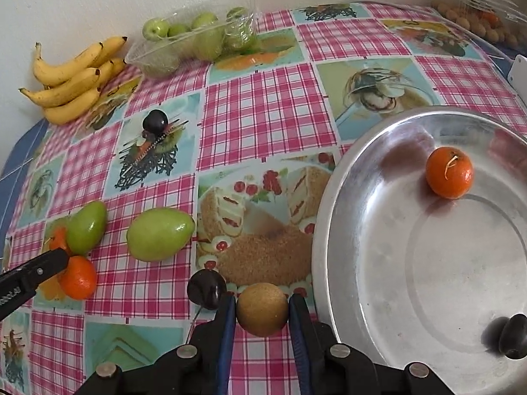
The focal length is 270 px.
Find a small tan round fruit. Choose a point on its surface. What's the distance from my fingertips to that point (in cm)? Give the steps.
Where the fingertips would meet: at (261, 306), depth: about 12.9 cm
Small tan round fruit: at (261, 304), depth: about 11.5 cm
Ahead = object depth - fingertip depth = 11.5 - 12.9 = -1.4 cm
Right of the fingertips: about 0.0 cm
Down from the fingertips: about -0.5 cm
Total distance = sqrt(ahead^2 + right^2 + down^2) = sqrt((-1.4)^2 + 0.0^2 + (-0.5)^2) = 1.5 cm
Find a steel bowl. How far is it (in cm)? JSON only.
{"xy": [416, 275], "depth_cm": 15.1}
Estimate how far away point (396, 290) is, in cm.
15.1
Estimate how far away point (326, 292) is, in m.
0.13
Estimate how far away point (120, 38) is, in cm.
32.9
